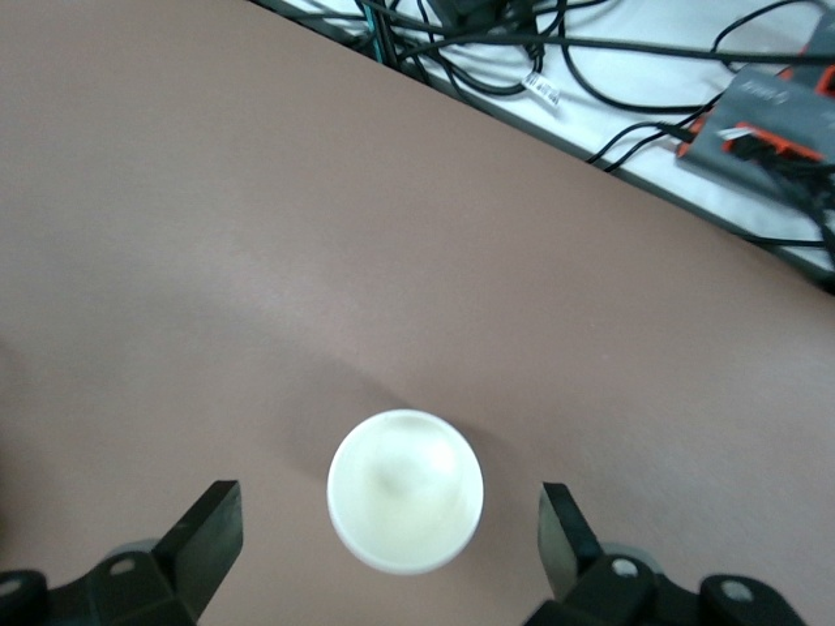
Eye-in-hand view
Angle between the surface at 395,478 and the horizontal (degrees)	10
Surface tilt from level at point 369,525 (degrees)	35
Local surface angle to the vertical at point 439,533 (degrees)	54
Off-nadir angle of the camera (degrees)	5
